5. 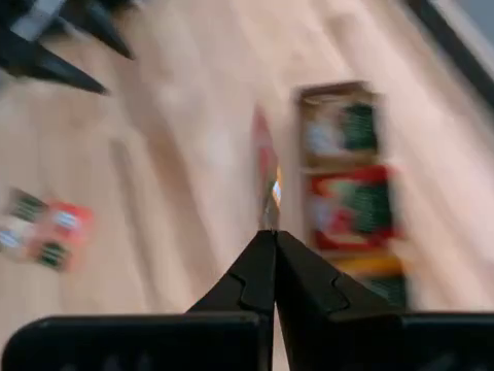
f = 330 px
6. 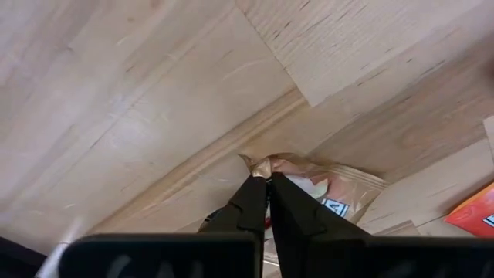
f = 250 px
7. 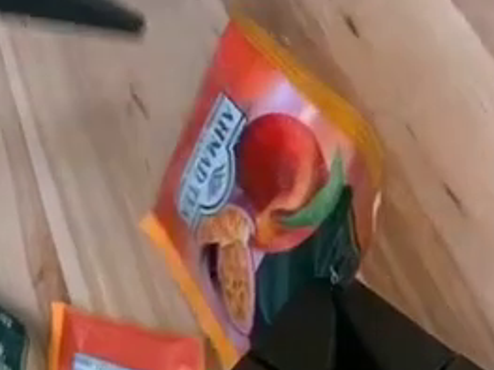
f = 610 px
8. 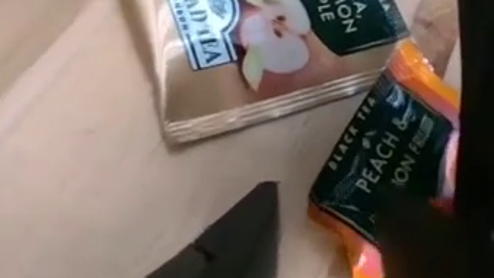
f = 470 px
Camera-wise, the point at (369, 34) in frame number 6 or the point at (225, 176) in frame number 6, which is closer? the point at (369, 34) in frame number 6
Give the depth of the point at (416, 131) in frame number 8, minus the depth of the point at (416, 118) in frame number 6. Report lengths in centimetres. 5.1 centimetres
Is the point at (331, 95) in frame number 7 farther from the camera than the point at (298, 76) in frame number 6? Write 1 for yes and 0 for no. 1
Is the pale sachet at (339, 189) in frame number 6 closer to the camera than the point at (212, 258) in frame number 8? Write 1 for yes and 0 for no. 0
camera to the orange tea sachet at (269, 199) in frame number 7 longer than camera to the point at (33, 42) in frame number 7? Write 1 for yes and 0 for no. 0
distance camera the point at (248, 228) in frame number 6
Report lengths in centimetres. ~6.0 centimetres
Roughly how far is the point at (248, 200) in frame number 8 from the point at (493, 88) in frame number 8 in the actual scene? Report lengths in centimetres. ~5.9 centimetres
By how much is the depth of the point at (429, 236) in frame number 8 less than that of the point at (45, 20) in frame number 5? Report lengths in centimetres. 21.4 centimetres
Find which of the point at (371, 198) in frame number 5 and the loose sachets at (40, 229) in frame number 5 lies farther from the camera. the loose sachets at (40, 229) in frame number 5
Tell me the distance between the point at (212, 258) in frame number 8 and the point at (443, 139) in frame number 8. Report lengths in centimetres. ~8.7 centimetres
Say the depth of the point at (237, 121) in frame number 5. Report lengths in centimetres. ~40.7 centimetres
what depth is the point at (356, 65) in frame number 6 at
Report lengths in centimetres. ~7.0 centimetres
